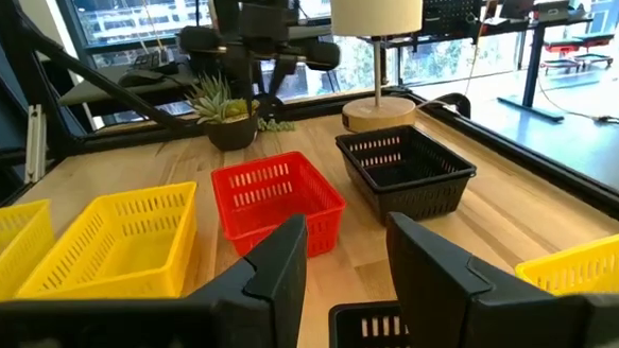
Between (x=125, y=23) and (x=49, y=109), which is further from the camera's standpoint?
(x=125, y=23)

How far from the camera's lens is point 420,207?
37.1cm

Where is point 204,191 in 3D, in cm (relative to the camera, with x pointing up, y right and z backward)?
(-2.5, -15.0, -49.5)

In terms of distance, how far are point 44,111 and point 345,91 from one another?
0.625 meters

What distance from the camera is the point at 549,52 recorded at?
3.358 metres

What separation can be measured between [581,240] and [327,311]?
26.0cm

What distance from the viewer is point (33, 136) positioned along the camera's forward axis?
609 mm

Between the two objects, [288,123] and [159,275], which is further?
[288,123]

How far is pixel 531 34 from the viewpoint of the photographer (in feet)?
9.902

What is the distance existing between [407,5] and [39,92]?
2.166 feet

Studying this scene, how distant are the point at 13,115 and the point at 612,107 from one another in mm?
4575

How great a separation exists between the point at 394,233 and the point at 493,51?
397.0 cm

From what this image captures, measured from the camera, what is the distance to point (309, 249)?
1.117 ft

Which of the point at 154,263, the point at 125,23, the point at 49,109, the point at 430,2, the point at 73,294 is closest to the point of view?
the point at 73,294

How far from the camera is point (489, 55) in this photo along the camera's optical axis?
340.7 centimetres

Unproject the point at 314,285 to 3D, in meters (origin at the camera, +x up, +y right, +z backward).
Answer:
(-0.102, 0.005, -0.313)

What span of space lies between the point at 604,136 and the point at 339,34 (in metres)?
2.838

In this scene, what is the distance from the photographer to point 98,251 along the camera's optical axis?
35.8 centimetres

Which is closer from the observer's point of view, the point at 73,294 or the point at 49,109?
the point at 73,294

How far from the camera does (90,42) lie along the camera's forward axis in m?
3.066

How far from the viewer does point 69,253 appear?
319mm

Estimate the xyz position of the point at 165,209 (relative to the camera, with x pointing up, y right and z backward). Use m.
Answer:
(-0.041, -0.165, -0.395)

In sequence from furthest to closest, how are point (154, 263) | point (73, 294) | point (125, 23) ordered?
point (125, 23), point (154, 263), point (73, 294)
